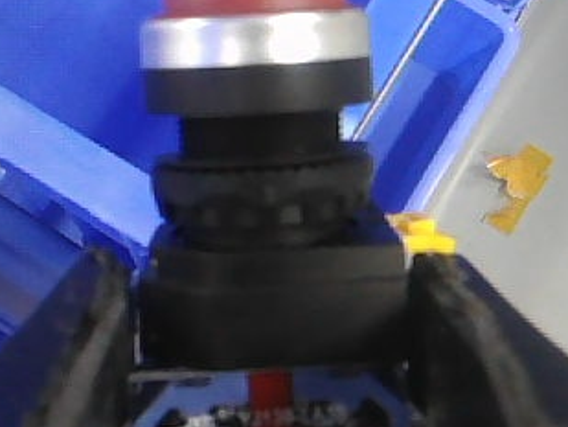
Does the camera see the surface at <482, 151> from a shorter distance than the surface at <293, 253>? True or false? False
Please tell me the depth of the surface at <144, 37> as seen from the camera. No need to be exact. 0.11m
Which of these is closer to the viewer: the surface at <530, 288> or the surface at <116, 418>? The surface at <116, 418>
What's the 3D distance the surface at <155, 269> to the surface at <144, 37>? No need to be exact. 0.03m
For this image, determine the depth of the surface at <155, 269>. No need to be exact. 0.12m
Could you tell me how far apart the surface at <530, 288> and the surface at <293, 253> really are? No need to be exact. 1.12m
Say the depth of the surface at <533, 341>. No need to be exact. 0.10m
